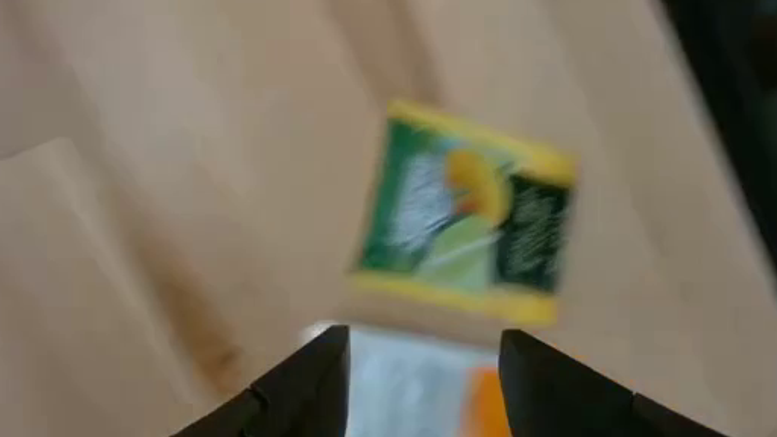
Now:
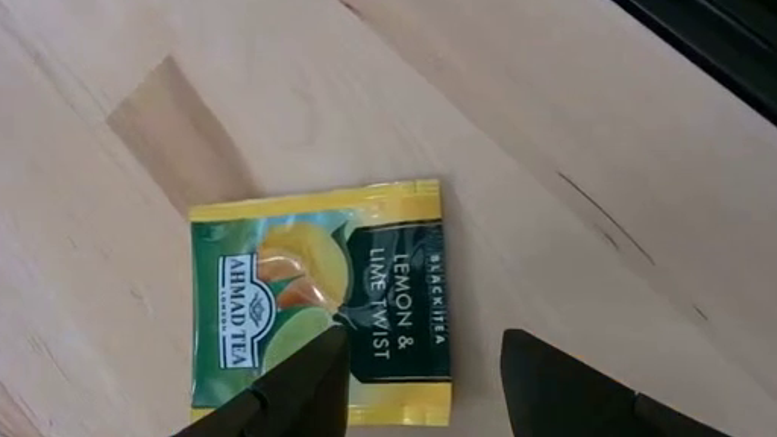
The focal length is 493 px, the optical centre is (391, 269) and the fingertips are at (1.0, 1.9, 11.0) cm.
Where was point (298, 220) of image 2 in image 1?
[476, 149]
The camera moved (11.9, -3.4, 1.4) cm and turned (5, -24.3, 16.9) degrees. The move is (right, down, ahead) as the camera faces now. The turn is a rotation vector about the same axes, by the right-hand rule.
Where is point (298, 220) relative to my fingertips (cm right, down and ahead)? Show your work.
Match in image 1: (476, 149)
Lens distortion: small
With the camera's turn undone = (476, 149) rotated by (-5, 24.3, -16.9) degrees = (674, 122)
Disparity in x = 674 - 298 = 376 px
Pixels from centre = 674 - 391 = 283 px
Depth = (focal length · move right - pixels from centre · move ahead) / disparity = (493 · 11.9 - 283 · 1.4) / 376 = (5866.7 - 396.2) / 376 = 5470.5 / 376 = 14.5 cm
Right of the camera = (x - centre x) · depth / focal length = (298 - 391) · 14.5 / 493 = -2.7 cm
Down from the camera = (y - centre y) · depth / focal length = (220 - 269) · 14.5 / 493 = -1.4 cm
Offset = (right, down, depth) - fingertips = (-2.7, -1.4, 14.5) - (1.0, 1.9, 11.0) = (-3.7, -3.3, 3.5) cm
Would the fingertips close on that exact spot? no
